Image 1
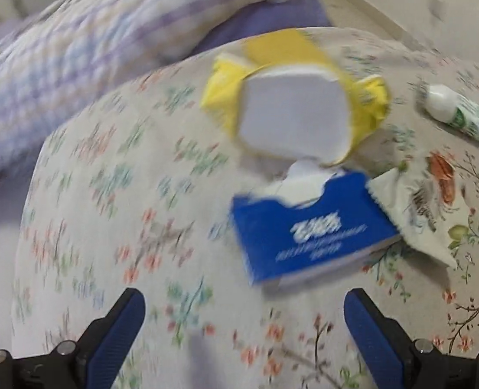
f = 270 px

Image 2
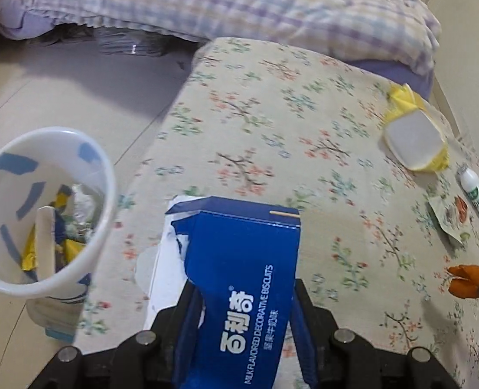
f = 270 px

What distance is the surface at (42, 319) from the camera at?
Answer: 28 cm
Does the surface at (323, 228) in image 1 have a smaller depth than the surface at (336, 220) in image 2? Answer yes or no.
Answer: yes
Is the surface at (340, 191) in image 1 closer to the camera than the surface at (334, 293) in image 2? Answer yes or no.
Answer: yes
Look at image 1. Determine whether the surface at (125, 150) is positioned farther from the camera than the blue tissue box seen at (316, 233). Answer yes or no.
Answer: yes
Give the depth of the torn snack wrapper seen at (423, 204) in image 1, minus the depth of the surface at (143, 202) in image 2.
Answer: -7 cm
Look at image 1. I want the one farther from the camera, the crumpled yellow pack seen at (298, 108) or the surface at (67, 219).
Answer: the surface at (67, 219)
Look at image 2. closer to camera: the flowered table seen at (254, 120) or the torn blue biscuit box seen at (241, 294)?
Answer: the torn blue biscuit box
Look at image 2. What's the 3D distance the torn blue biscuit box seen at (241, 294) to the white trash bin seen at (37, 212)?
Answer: 36 cm
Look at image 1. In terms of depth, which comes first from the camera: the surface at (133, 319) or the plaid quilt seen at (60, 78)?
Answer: the surface at (133, 319)
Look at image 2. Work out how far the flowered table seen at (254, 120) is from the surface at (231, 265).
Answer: 21 cm
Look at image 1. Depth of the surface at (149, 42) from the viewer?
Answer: 28 cm
